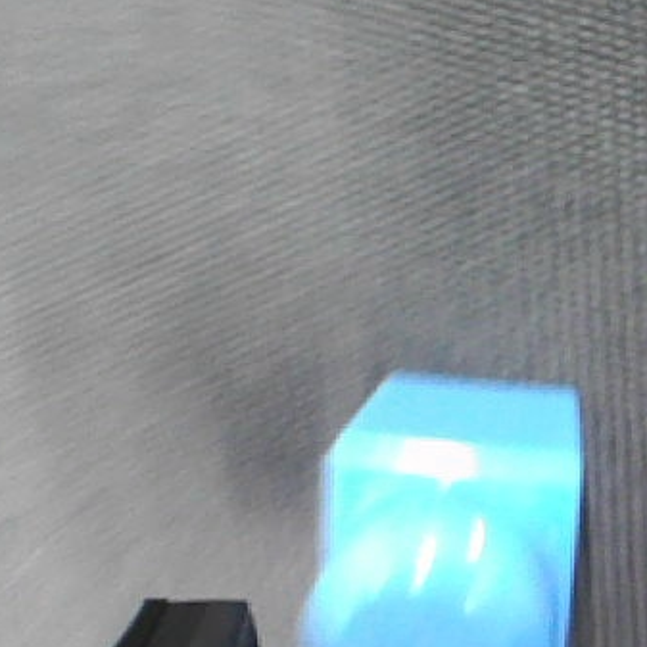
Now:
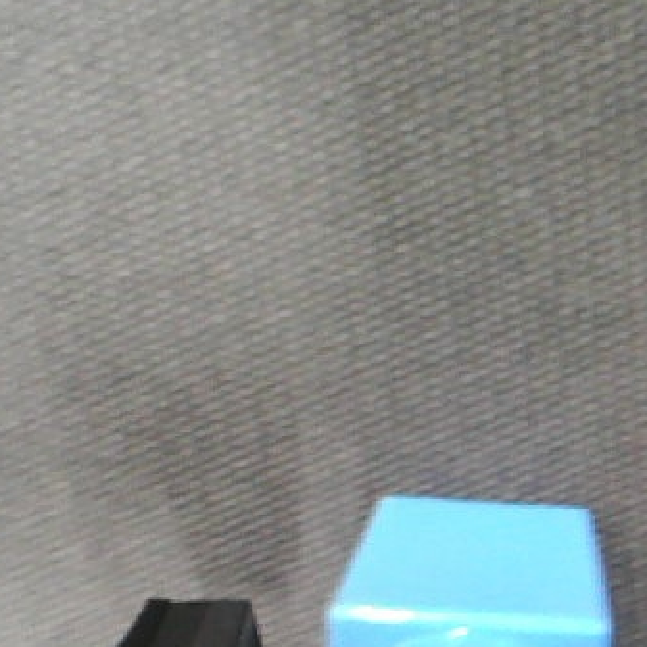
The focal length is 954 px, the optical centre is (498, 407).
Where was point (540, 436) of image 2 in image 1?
[532, 324]
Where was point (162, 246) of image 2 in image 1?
[188, 136]
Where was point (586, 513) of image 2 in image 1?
[572, 391]
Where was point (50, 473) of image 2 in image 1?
[80, 350]
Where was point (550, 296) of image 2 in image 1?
[543, 188]
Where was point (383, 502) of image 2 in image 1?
[387, 378]
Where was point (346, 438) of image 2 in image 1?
[352, 322]
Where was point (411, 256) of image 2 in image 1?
[416, 148]
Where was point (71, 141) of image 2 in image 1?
[110, 36]
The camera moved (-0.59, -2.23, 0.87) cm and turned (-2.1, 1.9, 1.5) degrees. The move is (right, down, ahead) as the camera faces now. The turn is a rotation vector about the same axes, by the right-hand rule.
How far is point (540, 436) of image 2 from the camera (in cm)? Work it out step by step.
In image 1: (532, 324)
Lens distortion: small
Corrected for the turn = (532, 324) rotated by (2.1, -1.9, -1.5) degrees = (498, 288)
Parallax in y = 288 - 436 = -148 px
Pixels from centre = 288 - 407 = -119 px
Depth = (focal length * move down - pixels from centre * move ahead) / parallax = (954 * (-2.23) - (-119) * 0.87) / (-148) = (-2127.42 - (-103.53)) / (-148) = -2023.89 / (-148) = 13.7 cm
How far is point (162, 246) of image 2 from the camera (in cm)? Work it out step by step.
In image 1: (188, 136)
Lens distortion: small
Corrected for the turn = (188, 136) rotated by (2.1, -1.9, -1.5) degrees = (141, 103)
Parallax in y = 103 - 246 = -143 px
Pixels from centre = 103 - 407 = -304 px
Depth = (focal length * move down - pixels from centre * move ahead) / parallax = (954 * (-2.23) - (-304) * 0.87) / (-143) = (-2127.42 - (-264.48)) / (-143) = -1862.94 / (-143) = 13.0 cm
